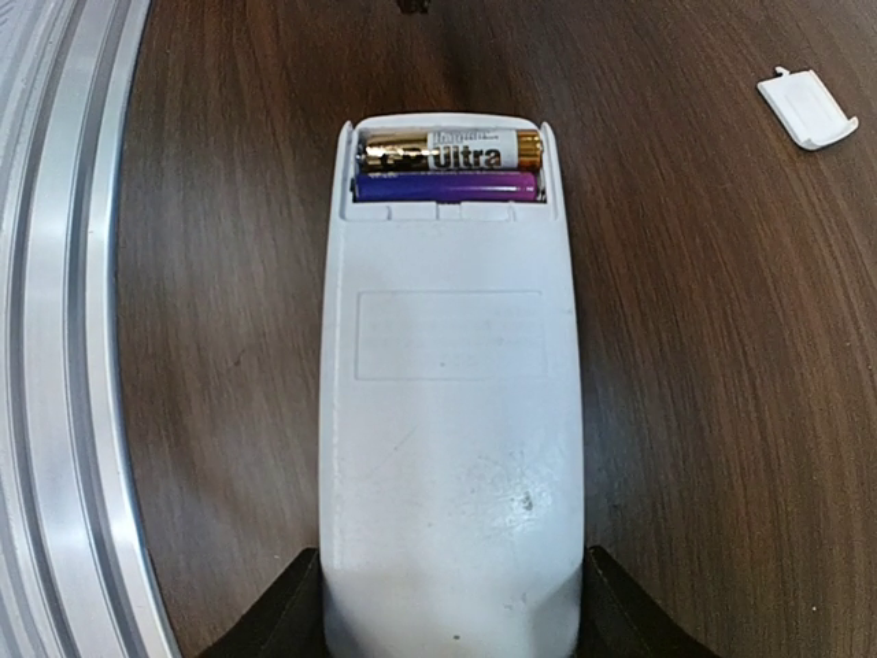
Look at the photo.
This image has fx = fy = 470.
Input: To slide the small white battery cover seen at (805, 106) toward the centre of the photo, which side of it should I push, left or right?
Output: Right.
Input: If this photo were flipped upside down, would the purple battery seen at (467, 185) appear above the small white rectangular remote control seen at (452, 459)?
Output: No.
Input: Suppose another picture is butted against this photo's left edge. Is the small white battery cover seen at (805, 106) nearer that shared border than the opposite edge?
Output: No.
